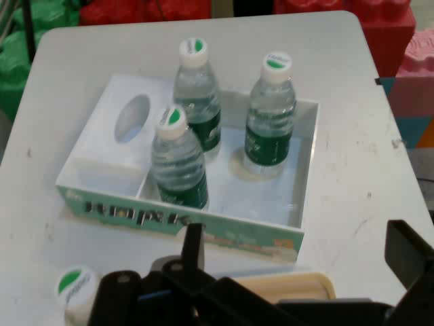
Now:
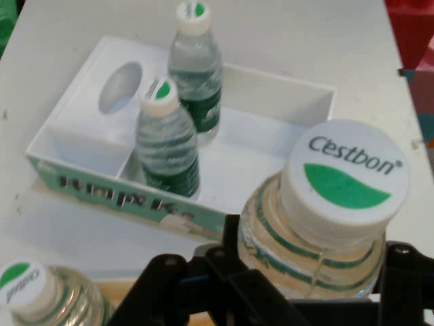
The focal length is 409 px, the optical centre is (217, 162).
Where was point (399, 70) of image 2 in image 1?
[376, 80]
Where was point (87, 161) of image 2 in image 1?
[107, 187]
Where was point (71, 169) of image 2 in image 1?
[96, 194]
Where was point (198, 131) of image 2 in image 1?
[203, 150]
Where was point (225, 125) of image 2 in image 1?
[226, 143]
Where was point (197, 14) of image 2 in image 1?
[197, 49]
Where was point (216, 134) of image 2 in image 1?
[219, 152]
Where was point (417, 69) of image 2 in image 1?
[396, 76]
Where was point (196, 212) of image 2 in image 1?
[210, 221]
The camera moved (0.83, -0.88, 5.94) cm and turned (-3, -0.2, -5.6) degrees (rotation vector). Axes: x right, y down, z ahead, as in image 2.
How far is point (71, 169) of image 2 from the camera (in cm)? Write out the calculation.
In image 1: (96, 194)
Lens distortion: small
Without the rotation = (96, 194) rotated by (3, 0.2, 5.6) degrees = (96, 161)
Parallax in x = 96 - 71 = 25 px
Pixels from centre = 96 - 217 = -121 px
Depth = (focal length * move right - pixels from centre * move ahead) / parallax = (409 * 0.83 - (-121) * 5.94) / 25 = (339.47 - (-718.74)) / 25 = 1058.21 / 25 = 42.3 cm
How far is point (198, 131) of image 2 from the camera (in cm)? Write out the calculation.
In image 1: (203, 150)
Lens distortion: small
Without the rotation = (203, 150) rotated by (3, 0.2, 5.6) degrees = (207, 127)
Parallax in x = 207 - 198 = 9 px, too small to triangulate
Estimated depth ≈ 49.5 cm
